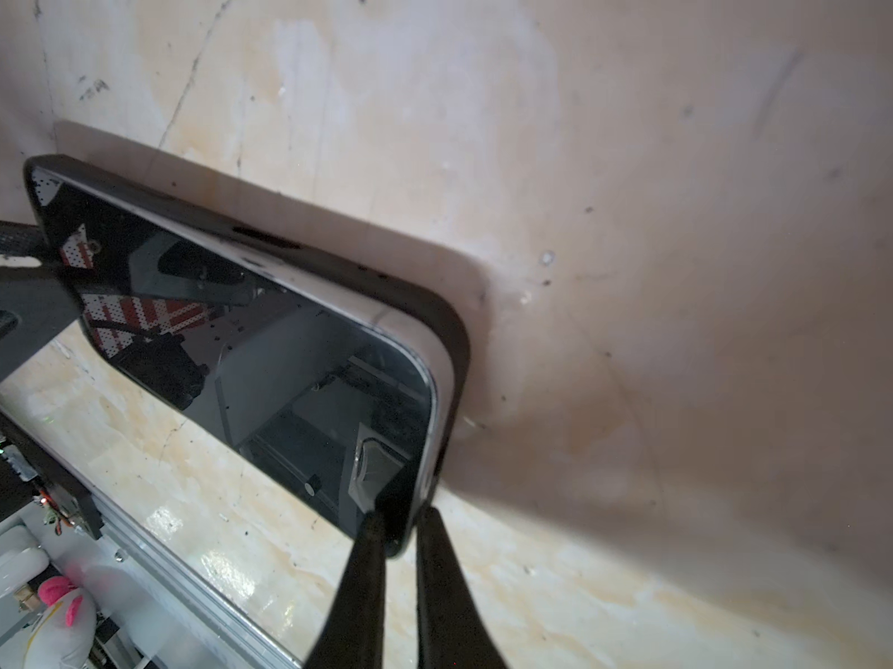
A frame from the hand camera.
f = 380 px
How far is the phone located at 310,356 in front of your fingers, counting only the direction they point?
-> 0.6 in.
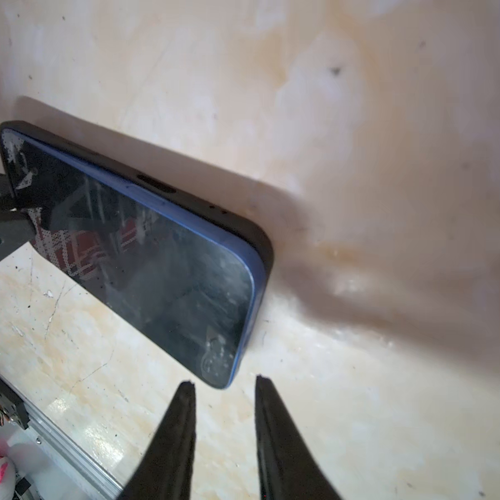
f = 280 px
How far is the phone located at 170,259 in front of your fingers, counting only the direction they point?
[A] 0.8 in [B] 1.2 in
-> B
